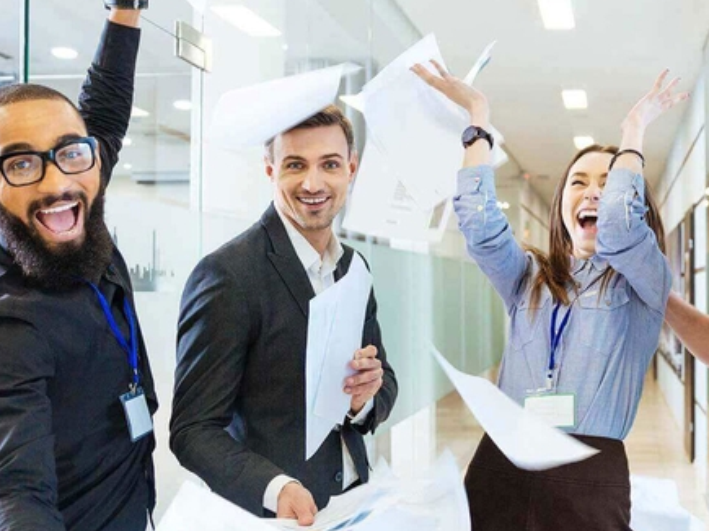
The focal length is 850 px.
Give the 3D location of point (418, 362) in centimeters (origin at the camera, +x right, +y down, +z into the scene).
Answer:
(43, 66, 575)

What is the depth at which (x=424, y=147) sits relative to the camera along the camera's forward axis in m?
1.81

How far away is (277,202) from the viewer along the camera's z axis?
69.7 inches

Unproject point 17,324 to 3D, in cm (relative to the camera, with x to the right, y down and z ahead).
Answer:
(-47, 8, 126)

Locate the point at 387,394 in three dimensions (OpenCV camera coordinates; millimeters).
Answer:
(72, 281, 1853)

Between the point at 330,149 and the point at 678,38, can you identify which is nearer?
the point at 330,149

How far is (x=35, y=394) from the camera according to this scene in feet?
4.00

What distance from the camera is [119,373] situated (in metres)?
1.44

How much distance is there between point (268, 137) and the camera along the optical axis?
1.75 metres

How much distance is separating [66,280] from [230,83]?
6.69 feet

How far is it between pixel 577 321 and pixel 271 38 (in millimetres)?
2338

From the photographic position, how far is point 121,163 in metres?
2.53

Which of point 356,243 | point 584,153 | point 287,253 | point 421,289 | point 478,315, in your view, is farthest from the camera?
point 478,315

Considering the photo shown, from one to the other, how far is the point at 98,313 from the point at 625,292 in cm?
105

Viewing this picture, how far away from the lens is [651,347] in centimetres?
176

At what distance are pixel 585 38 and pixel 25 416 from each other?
5.70 m

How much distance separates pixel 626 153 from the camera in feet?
5.61

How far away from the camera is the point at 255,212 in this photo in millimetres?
3497

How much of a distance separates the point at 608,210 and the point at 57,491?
1103mm

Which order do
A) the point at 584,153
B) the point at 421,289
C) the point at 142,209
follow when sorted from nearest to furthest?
the point at 584,153 → the point at 142,209 → the point at 421,289

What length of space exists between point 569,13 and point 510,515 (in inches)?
180

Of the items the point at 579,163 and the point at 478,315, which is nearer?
the point at 579,163

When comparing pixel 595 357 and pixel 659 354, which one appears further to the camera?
pixel 659 354
